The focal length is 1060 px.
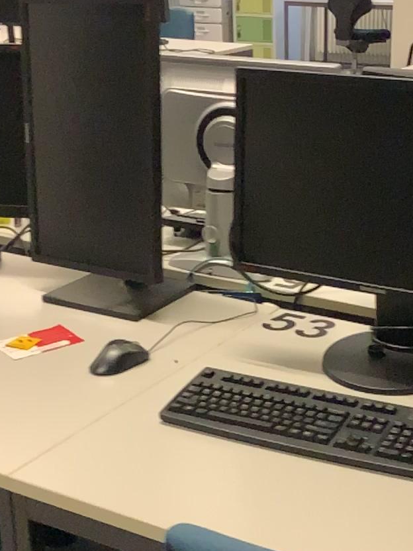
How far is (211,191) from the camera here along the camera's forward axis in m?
2.50

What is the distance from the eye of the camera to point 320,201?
5.93 feet

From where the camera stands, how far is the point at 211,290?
2.28m

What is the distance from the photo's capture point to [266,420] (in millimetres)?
1664

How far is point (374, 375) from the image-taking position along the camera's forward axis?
5.98 feet

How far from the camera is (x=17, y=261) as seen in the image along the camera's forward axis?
2.47m

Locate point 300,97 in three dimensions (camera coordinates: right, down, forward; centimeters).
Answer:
(16, -30, 178)

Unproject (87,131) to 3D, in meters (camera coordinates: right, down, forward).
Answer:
(-0.24, -0.29, 2.17)

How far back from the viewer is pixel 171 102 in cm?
245

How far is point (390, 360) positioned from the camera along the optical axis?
6.14 feet

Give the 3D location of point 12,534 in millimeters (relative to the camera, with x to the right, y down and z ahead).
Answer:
(-336, 450, 1856)

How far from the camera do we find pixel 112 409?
69.5 inches
